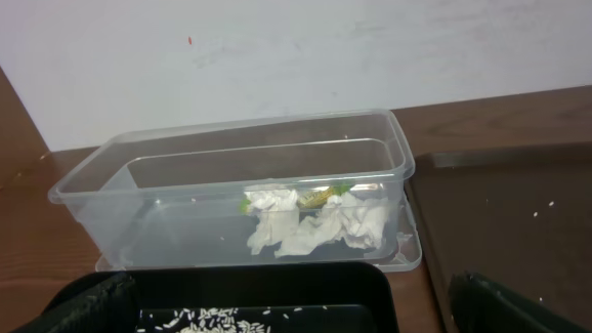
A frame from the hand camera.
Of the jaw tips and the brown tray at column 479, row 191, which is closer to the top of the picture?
the brown tray at column 479, row 191

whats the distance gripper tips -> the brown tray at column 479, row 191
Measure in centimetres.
around 34.9 centimetres

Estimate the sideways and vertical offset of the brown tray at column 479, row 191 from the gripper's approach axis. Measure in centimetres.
21.1 centimetres right, 11.1 centimetres down

